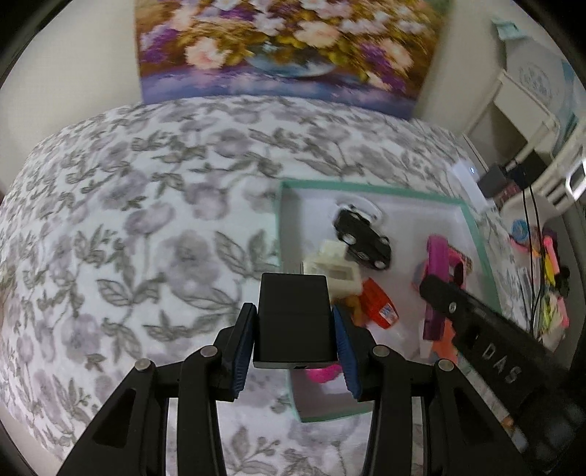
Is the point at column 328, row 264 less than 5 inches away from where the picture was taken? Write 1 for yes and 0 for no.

0

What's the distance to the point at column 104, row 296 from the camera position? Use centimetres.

About 17.9 centimetres

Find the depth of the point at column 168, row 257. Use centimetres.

About 20.9 centimetres

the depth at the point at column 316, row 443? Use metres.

About 0.151 metres

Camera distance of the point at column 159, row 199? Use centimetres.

About 23.7 centimetres

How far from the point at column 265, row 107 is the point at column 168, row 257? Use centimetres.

About 30.7 centimetres

